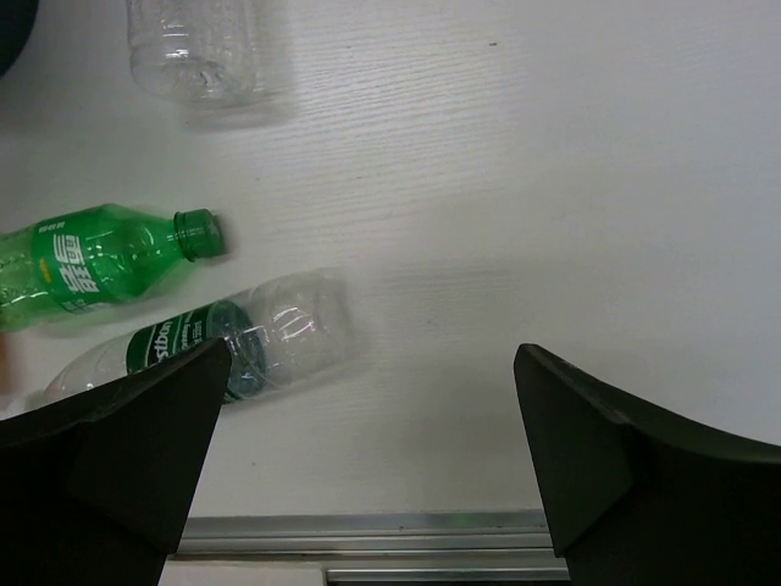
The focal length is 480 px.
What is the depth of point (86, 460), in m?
0.08
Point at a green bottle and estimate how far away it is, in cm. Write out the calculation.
Location: (90, 259)
Endpoints: (92, 209), (116, 303)
Span in pixels = √((116 - 92)² + (303 - 209)²) = 97 px
True span ≈ 5.7 cm
Distance from the camera = focal length · true span / span in pixels = 480 · 5.7 / 97 = 28.2 cm
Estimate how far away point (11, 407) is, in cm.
35.8
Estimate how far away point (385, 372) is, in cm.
32.0
